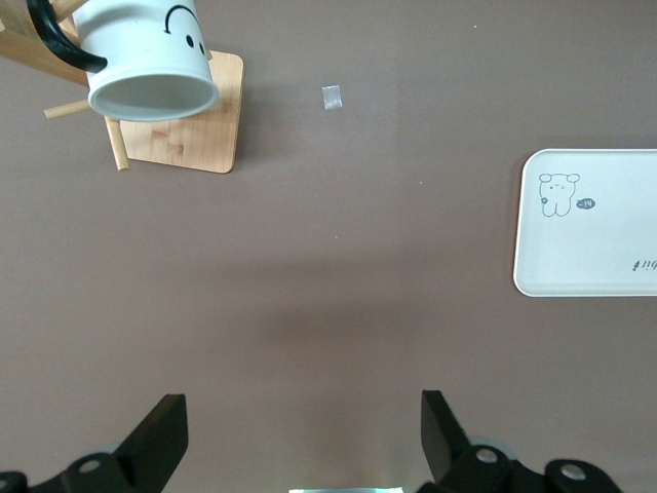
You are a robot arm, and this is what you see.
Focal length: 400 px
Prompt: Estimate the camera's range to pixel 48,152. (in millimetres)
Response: 564 millimetres.

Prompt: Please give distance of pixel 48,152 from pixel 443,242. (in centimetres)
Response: 58.8 centimetres.

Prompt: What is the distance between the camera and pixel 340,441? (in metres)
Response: 0.657 metres.

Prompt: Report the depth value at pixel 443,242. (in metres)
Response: 0.594 metres.

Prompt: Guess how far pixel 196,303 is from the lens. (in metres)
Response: 0.609 metres.

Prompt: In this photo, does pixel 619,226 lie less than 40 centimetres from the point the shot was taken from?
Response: No.

